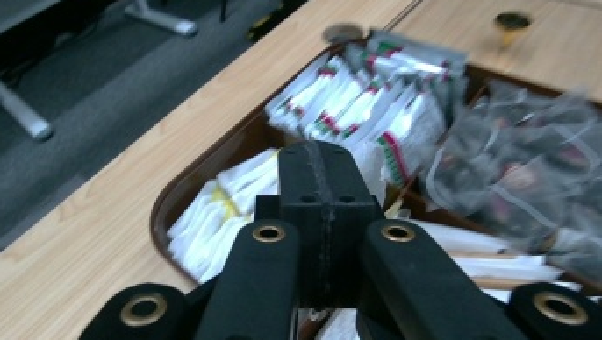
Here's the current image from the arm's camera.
- Quick one: how much further out is the surface at (114, 134) than the surface at (415, 13)?
- 92.0 cm
- At what distance from the camera does the surface at (248, 67) appear?
- 43.7 cm
- If I'm looking through this camera, how far away is the surface at (399, 65)?
- 29.7 cm
